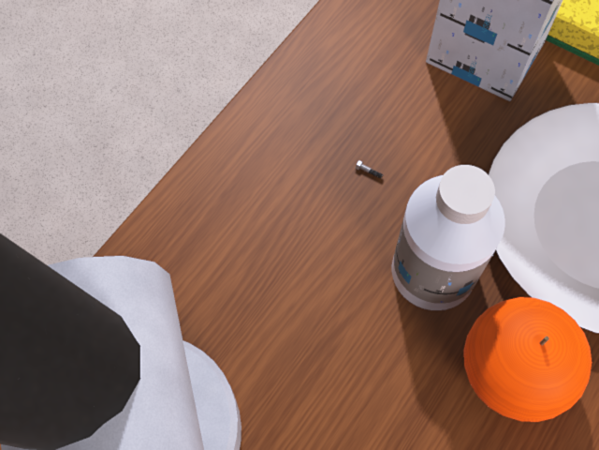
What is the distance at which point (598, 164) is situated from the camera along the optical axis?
1.800ft

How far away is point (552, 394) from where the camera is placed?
427 millimetres

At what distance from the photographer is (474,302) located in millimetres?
511

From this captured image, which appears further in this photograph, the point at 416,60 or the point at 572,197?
the point at 416,60

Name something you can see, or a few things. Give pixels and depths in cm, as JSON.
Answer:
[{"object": "bottle", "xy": [447, 238], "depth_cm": 42.4}]

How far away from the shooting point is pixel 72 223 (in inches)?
50.87

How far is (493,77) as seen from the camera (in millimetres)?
563

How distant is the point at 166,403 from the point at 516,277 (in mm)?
266

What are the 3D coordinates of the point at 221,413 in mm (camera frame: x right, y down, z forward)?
(-46, 112, 448)

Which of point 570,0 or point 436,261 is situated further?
point 570,0

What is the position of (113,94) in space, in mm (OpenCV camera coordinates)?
(-344, -242, 1401)

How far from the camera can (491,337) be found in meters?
0.440

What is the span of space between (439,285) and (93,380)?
0.815 feet

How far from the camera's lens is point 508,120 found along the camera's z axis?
570 mm

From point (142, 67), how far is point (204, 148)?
3.027ft

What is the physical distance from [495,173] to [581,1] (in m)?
0.164

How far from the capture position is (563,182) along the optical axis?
21.38 inches

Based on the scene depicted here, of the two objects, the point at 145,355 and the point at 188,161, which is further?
the point at 188,161
